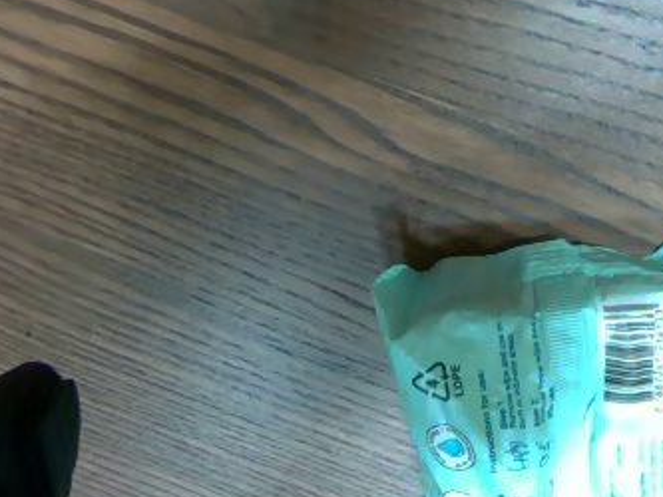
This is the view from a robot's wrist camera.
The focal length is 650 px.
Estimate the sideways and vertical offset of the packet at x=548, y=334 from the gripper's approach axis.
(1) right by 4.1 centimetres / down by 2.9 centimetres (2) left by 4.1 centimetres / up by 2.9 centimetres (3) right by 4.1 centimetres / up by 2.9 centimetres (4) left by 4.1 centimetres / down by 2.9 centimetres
1
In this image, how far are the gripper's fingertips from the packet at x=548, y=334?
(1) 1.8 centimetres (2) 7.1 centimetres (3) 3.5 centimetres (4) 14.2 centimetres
2
